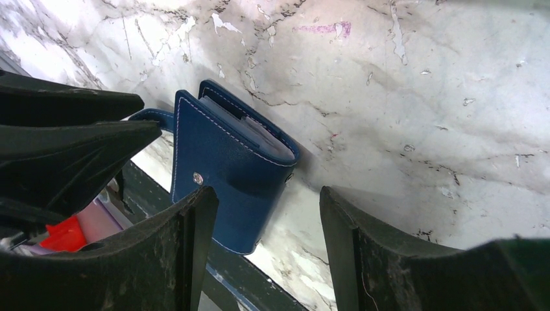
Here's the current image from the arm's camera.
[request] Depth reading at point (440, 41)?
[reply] Depth: 9.2 cm.
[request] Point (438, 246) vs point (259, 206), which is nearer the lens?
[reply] Point (438, 246), I think.
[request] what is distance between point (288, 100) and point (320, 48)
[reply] Best guess: 3.1 cm.
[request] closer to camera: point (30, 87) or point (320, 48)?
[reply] Closer: point (320, 48)
